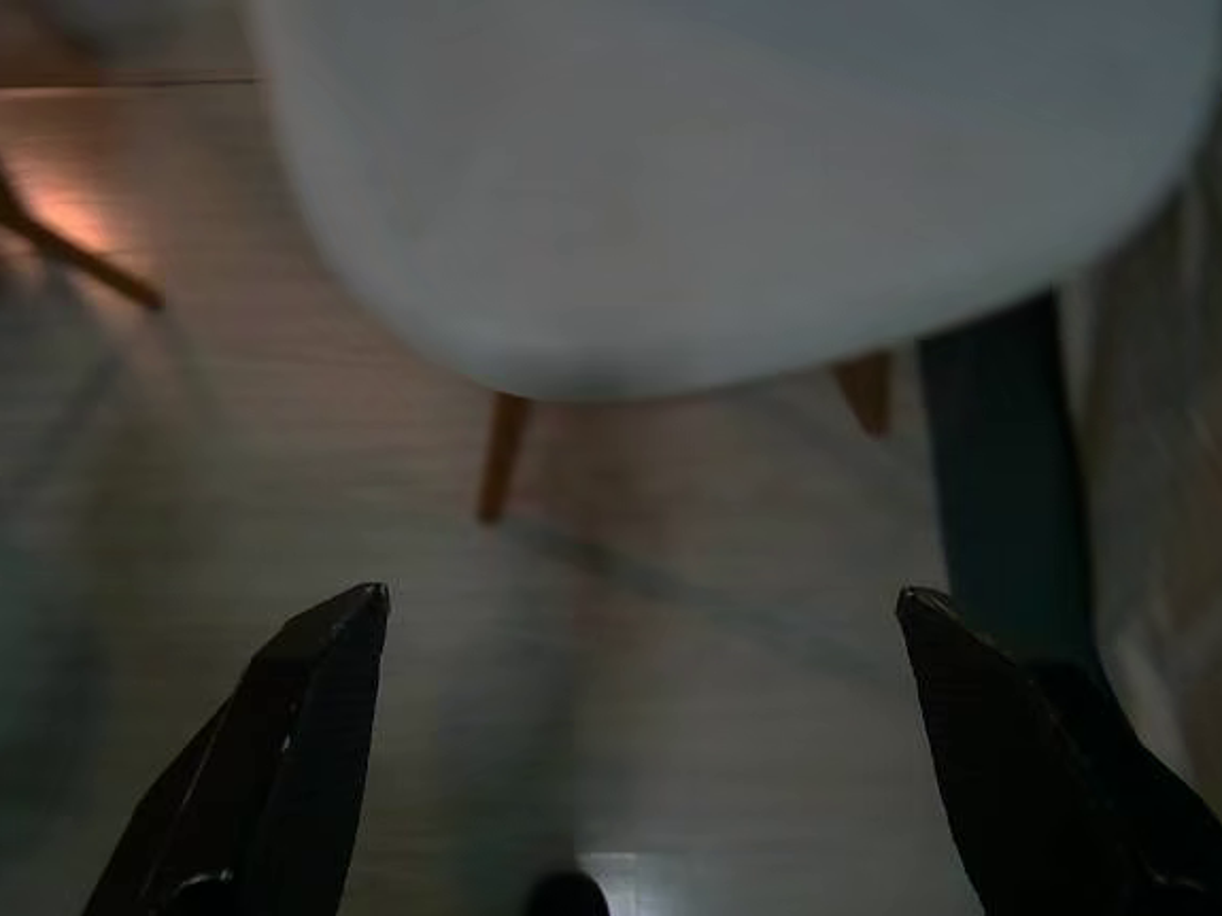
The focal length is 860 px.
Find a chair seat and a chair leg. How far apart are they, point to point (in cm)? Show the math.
Chair seat: pixel (596, 200), depth ≈ 39.7 cm
Chair leg: pixel (500, 419), depth ≈ 69.1 cm
Difference in the image plane ≈ 10.2 cm
Depth difference = 69.1 - 39.7 = 29.4 cm
Total distance = √(difference in the image plane² + depth difference²) = √(10.2² + 29.4²) = 31.1 cm
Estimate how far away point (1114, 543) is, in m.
0.550
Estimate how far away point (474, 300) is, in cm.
38.8
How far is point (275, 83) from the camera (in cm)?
40.1
